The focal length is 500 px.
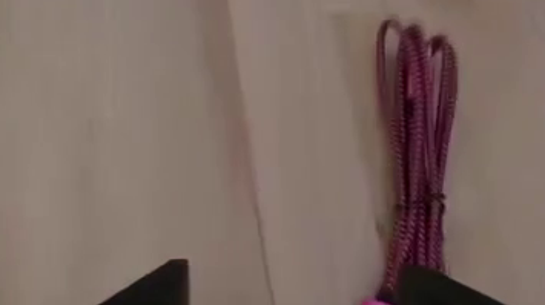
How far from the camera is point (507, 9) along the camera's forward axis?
257mm

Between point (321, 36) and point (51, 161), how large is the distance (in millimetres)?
131

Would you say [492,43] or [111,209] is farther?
[492,43]

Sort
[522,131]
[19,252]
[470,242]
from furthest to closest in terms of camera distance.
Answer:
[522,131] → [470,242] → [19,252]

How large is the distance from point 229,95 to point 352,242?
0.082 m

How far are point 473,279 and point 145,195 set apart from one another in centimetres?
14.0

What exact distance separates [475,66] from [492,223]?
7.6cm

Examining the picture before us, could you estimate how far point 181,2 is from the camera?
232mm

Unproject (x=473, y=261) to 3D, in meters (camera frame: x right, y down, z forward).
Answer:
(0.084, 0.046, 0.208)

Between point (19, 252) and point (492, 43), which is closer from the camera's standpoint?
point (19, 252)

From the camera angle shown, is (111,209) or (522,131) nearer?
(111,209)

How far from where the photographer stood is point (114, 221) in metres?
0.192

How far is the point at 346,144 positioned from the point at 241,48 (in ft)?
0.209

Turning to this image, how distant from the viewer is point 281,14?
9.33 inches

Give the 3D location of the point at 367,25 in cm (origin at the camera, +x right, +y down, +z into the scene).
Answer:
(4.4, -5.9, 24.2)

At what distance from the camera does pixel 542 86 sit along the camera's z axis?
24.4 cm

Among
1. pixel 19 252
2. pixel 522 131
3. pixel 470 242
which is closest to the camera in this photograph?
pixel 19 252

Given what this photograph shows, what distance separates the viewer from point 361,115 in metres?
0.224

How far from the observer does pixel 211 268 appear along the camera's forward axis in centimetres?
19.1

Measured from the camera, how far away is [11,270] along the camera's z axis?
0.180 meters

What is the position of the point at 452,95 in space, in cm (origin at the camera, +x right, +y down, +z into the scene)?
(8.1, -2.5, 23.0)

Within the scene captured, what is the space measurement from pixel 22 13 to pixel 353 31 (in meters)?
0.148

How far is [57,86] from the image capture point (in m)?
0.209
